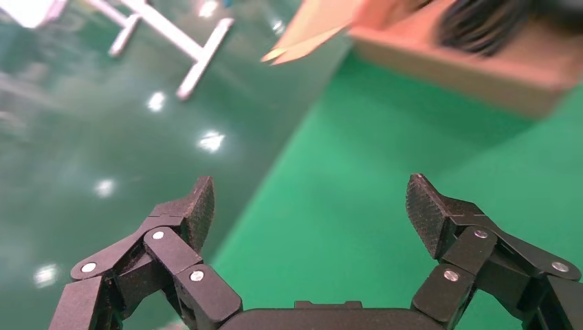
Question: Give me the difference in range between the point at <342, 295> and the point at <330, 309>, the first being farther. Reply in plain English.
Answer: 8.6 inches behind.

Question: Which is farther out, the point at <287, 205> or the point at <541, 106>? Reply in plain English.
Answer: The point at <287, 205> is deeper.

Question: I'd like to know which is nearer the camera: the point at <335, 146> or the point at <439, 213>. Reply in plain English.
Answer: The point at <439, 213>, I think.

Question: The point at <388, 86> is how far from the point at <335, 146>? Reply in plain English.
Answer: About 3.4 inches apart.

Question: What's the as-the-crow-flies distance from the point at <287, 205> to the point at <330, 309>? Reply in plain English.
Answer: Around 10.9 inches.

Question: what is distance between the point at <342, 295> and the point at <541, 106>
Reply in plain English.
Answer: roughly 9.2 inches

